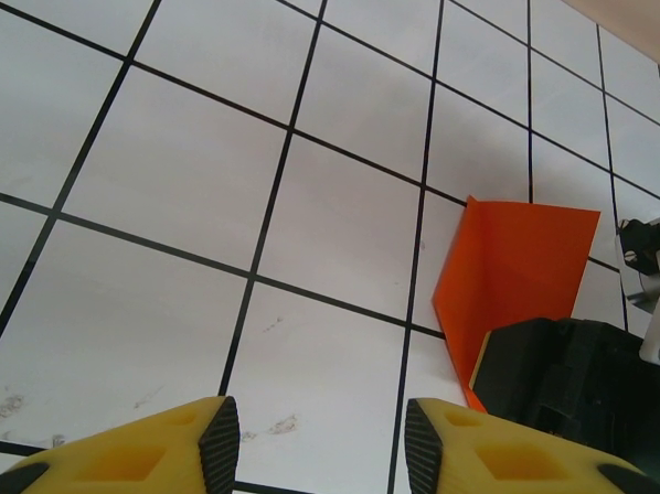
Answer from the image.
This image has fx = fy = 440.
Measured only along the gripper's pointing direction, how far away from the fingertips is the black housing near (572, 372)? Looks like 7.5 centimetres.
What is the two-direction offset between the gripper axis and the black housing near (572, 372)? In the gripper's own frame, pointing the fingers straight at the black housing near (572, 372) calls for a shift of 10.7 centimetres to the right and 5.2 centimetres down.
